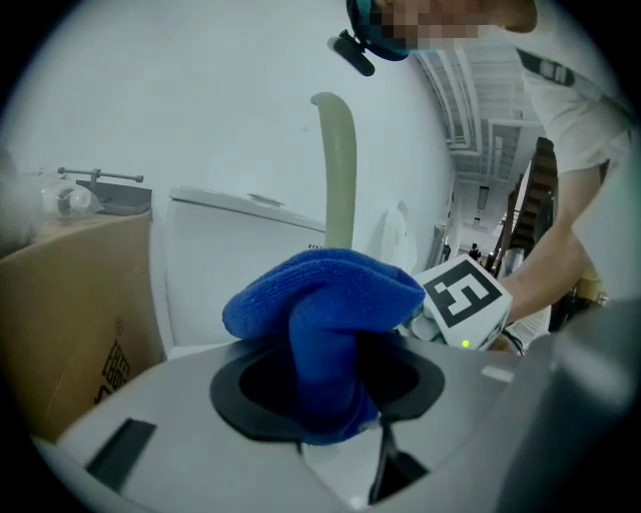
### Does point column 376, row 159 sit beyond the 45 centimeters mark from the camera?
Yes

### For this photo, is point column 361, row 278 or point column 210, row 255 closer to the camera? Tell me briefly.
Closer: point column 361, row 278

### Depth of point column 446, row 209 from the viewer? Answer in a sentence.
I'd estimate 201.5 centimeters.

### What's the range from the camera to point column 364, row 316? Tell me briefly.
Roughly 6.9 centimeters.

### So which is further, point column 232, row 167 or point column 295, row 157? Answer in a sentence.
Point column 295, row 157, it's more distant.

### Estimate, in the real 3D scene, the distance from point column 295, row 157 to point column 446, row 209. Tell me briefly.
approx 264.7 centimeters

